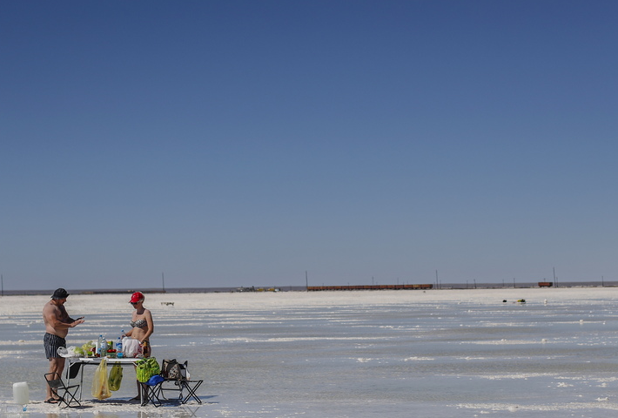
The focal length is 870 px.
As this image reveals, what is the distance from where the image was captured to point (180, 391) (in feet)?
52.1

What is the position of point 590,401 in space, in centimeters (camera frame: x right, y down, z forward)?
(507, 346, 1579)

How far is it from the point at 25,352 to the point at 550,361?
16.8m

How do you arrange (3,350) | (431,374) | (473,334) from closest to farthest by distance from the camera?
(431,374)
(3,350)
(473,334)

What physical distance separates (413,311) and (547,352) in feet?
132

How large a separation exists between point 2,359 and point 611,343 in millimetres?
19915

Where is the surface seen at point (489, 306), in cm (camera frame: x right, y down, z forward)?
(1627, 875, 7865)

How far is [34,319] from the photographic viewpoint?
61237mm

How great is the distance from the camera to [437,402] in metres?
15.8

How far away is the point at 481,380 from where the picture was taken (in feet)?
63.0

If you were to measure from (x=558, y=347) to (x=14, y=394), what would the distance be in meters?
18.7

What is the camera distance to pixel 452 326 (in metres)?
42.5

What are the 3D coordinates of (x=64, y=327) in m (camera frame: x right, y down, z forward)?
(-4.59, 2.23, 16.26)

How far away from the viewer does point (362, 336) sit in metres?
35.7

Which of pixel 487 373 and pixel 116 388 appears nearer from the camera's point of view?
pixel 116 388

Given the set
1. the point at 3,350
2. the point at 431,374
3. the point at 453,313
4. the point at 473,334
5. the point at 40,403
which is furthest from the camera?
the point at 453,313

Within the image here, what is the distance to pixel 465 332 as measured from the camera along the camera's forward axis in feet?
124

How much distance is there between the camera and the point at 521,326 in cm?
4226

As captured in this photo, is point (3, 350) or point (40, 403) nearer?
point (40, 403)

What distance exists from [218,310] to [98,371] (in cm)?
6194

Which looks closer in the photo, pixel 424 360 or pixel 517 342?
pixel 424 360

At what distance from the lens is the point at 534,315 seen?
181 ft

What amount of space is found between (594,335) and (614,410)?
20343 mm
